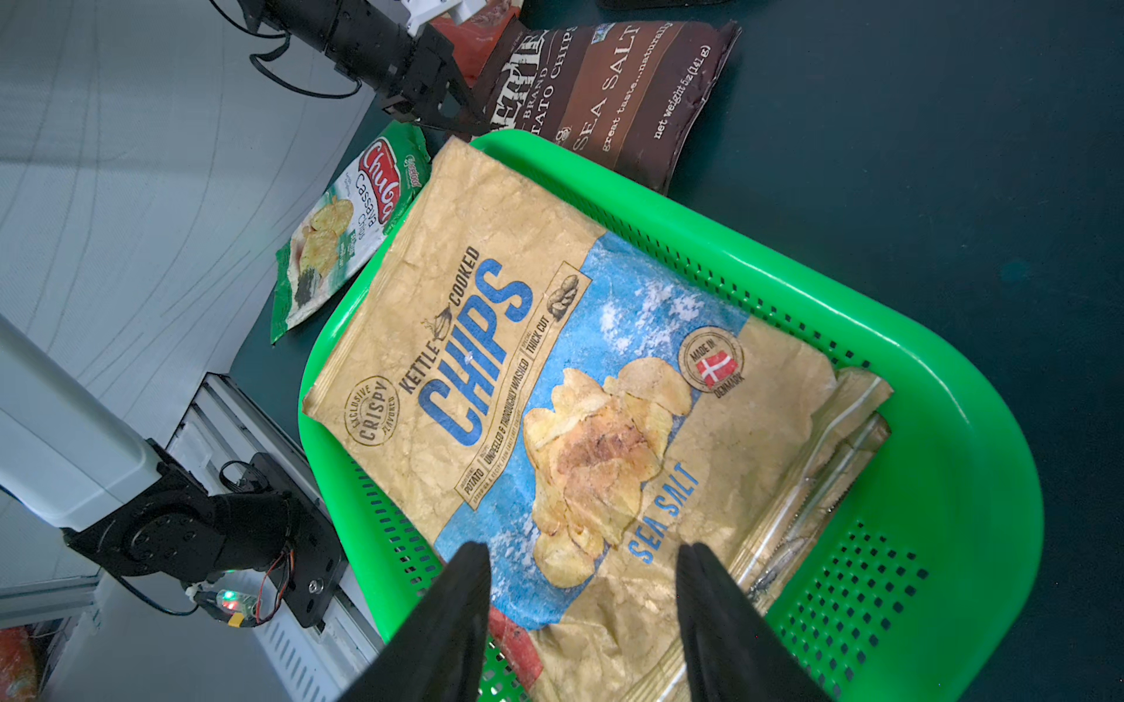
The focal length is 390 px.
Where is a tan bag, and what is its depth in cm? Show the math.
Pixel: (579, 417)
Opposite edges: (345, 333), (784, 582)
Apparent size = sqrt((784 - 345)^2 + (582 - 333)^2) = 505 px
True size: about 31.0 cm
Depth = focal length * true size / apparent size = 390 * 31.0 / 505 = 23.9 cm
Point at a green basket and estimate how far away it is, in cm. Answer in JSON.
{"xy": [895, 610], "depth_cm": 14.9}
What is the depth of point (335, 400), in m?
0.28
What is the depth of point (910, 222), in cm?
25.6
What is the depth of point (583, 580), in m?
0.21
